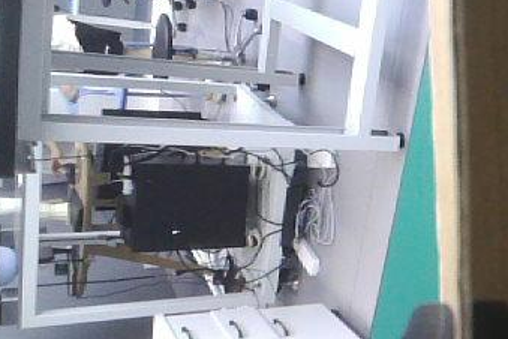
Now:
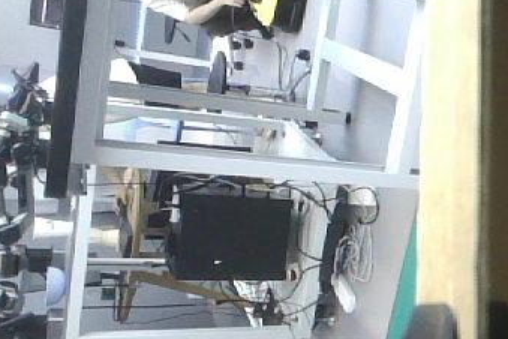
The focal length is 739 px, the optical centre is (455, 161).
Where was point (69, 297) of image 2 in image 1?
[23, 276]
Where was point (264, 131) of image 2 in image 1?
[214, 95]
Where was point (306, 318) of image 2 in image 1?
[269, 283]
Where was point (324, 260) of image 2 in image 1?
[285, 224]
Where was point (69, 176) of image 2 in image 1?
[16, 153]
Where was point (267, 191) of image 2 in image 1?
[222, 157]
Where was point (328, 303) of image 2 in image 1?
[292, 267]
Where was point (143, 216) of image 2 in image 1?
[92, 188]
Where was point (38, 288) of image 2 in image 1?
out of view
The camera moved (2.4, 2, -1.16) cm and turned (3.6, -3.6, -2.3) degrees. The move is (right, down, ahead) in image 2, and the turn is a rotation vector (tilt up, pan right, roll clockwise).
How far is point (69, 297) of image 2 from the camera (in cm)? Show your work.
In image 1: (23, 276)
Lens distortion: too large to triangulate
Depth ~ 269.6 cm
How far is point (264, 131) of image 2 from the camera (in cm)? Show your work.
In image 1: (214, 95)
Lens distortion: small
Without the rotation = (214, 95) rotated by (-3.6, 3.6, 2.3) degrees = (267, 134)
Shift in x = 267 - 264 = 3 px, too small to triangulate
Depth ~ 367.9 cm
